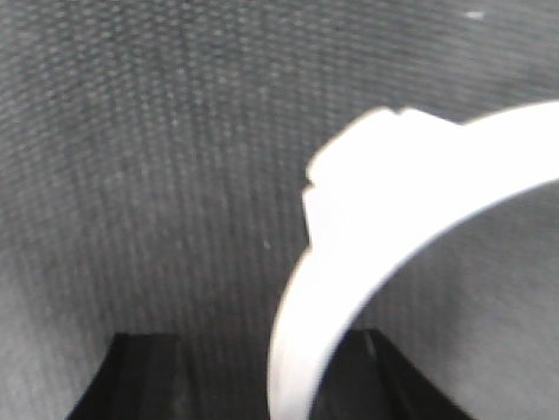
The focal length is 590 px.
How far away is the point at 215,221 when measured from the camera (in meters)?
0.118

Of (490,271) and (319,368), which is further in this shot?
(490,271)

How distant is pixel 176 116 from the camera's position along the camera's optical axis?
11.2cm

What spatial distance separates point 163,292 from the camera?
12.2 centimetres

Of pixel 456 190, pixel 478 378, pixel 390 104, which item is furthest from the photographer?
pixel 478 378

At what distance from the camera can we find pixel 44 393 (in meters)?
0.129

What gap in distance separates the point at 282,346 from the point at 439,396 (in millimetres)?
29

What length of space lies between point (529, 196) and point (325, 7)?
54 millimetres

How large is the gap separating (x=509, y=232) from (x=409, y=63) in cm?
4.0

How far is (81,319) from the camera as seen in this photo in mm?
123

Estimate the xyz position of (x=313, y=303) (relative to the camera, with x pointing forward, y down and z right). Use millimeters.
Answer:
(99, 16, 6)

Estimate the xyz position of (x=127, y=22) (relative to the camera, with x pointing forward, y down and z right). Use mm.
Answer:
(105, -34, -27)

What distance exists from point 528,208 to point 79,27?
0.302ft

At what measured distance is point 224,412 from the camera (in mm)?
134

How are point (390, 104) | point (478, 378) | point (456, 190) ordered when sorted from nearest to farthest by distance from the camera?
point (456, 190) < point (390, 104) < point (478, 378)

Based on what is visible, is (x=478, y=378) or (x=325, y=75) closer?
(x=325, y=75)

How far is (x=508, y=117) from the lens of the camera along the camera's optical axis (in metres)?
0.102

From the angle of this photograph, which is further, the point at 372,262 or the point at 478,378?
the point at 478,378

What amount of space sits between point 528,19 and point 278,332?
0.234ft

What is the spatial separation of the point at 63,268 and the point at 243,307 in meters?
0.038

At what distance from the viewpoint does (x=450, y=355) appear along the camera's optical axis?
132 millimetres

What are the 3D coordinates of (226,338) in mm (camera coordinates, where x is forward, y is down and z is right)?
(128, 28, -12)

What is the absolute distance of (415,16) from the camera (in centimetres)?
10.7
